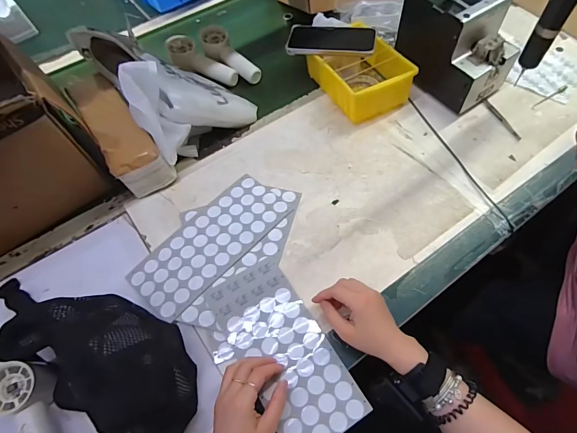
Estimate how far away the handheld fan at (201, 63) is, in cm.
68.7
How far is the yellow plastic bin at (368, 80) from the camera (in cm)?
64.5
